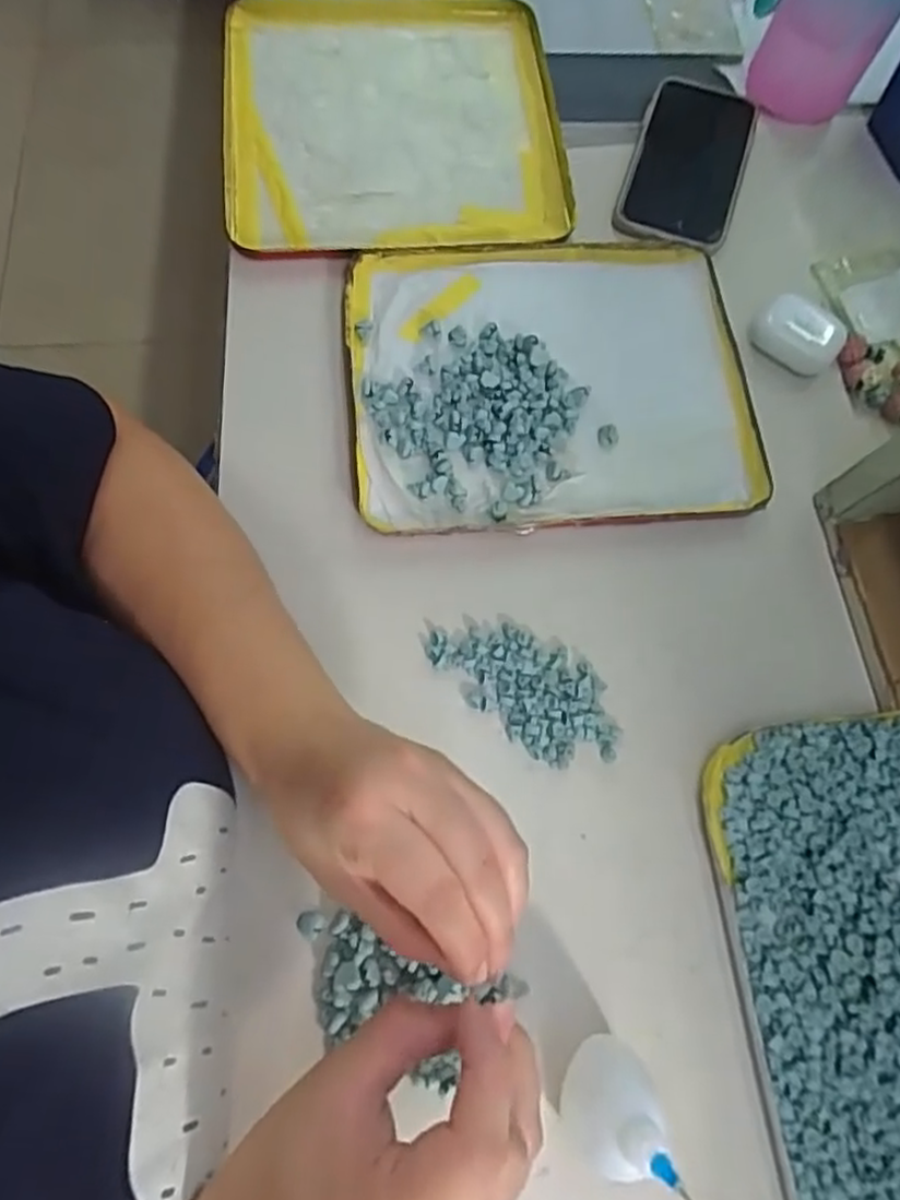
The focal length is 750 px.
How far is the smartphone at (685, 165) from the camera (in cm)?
55.0
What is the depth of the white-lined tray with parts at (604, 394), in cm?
47.3
